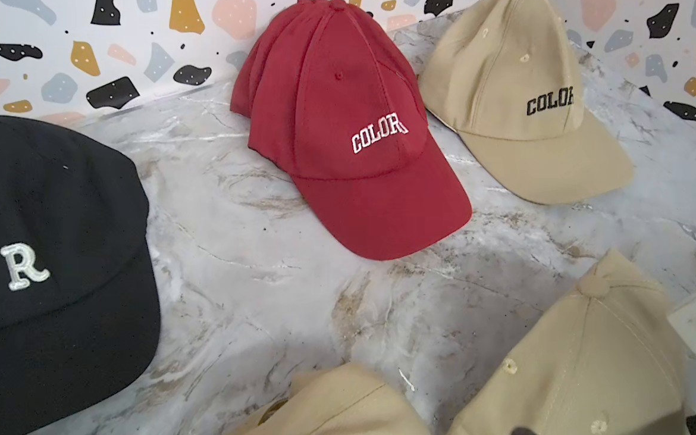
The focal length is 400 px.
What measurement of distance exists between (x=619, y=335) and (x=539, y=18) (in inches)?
12.98

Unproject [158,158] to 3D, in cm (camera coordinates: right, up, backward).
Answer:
(-20.8, 6.0, -41.4)

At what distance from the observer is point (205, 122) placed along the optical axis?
45.0 cm

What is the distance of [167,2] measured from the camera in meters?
0.42

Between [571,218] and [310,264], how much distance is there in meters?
0.28

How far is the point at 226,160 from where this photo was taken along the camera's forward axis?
42.4 cm

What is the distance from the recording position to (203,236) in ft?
1.21

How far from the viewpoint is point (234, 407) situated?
0.948ft

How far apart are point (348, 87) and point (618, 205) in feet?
1.02

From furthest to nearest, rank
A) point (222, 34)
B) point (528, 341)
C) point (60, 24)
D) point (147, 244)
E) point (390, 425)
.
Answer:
point (222, 34) → point (60, 24) → point (147, 244) → point (528, 341) → point (390, 425)

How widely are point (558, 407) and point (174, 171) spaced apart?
1.234 ft

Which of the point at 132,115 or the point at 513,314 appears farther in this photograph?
the point at 132,115

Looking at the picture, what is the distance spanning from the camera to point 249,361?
31.0 centimetres

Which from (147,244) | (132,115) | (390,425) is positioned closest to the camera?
(390,425)

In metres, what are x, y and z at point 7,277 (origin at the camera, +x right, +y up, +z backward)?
(-0.249, -0.040, -0.263)

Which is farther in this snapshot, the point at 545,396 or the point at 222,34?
the point at 222,34

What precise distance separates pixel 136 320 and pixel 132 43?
0.982ft

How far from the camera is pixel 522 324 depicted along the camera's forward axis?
362 mm

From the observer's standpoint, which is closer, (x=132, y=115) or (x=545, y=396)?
(x=545, y=396)

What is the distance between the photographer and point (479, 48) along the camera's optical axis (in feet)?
1.54

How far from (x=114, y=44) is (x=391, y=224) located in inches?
13.92

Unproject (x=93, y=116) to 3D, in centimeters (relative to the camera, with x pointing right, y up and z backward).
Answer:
(-31.2, 11.5, -45.5)

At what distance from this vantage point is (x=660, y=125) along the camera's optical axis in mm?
540
